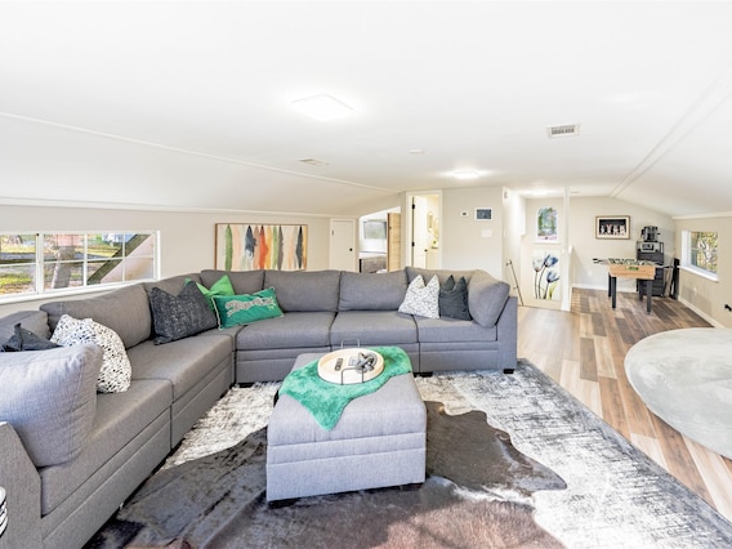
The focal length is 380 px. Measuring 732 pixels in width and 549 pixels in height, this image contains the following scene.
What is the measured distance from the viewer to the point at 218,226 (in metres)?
5.91

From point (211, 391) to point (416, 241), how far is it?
542 cm

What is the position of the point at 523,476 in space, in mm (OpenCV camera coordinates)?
(842, 1072, 2014)

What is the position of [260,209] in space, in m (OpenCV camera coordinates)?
(-1.70, -1.06, 6.31)

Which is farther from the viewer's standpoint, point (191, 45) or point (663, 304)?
point (663, 304)

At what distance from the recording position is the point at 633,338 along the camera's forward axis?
4661mm

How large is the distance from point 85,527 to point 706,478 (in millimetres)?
2991

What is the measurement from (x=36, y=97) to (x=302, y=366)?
240 centimetres

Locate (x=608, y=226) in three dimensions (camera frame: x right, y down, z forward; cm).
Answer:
(539, -107, 833)

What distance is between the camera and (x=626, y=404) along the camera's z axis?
286cm

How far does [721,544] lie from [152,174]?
5.17m

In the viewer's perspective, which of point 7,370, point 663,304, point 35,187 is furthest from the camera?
point 663,304

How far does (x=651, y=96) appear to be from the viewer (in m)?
2.28

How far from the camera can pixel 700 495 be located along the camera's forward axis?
186 cm

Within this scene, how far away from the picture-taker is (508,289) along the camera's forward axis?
3.47m

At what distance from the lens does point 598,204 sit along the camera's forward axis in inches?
332

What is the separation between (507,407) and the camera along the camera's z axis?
9.18 feet

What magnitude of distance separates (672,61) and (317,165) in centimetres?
360

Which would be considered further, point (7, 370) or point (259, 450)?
point (259, 450)

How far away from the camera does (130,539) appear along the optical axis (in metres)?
1.68

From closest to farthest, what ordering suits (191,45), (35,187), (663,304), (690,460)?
(191,45) < (690,460) < (35,187) < (663,304)

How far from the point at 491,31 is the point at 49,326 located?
287 centimetres
